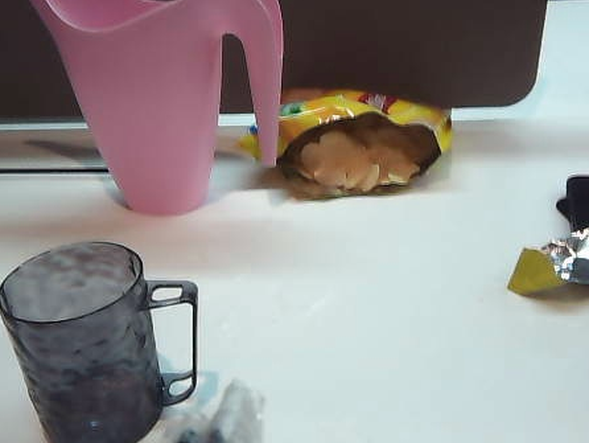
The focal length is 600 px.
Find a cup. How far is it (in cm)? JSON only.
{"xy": [86, 347], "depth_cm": 30.6}
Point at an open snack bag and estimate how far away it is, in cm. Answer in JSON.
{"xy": [357, 151], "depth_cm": 61.5}
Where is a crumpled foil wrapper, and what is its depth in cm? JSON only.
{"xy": [576, 261], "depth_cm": 42.5}
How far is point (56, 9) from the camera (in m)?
0.506
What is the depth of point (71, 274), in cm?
35.3
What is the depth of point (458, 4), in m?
0.664
